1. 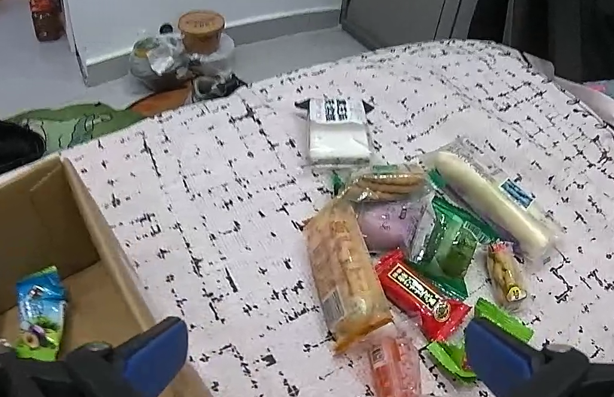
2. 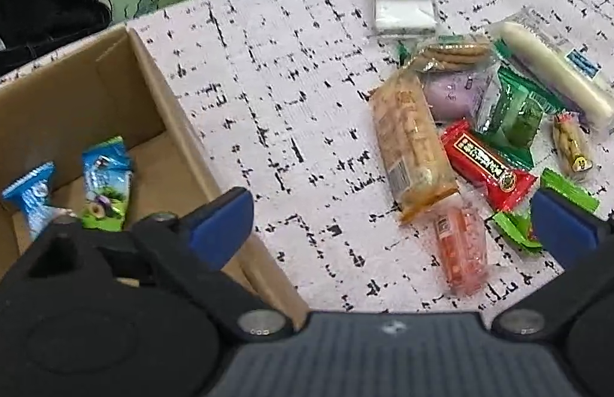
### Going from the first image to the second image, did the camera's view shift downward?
yes

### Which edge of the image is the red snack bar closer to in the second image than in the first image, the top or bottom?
top

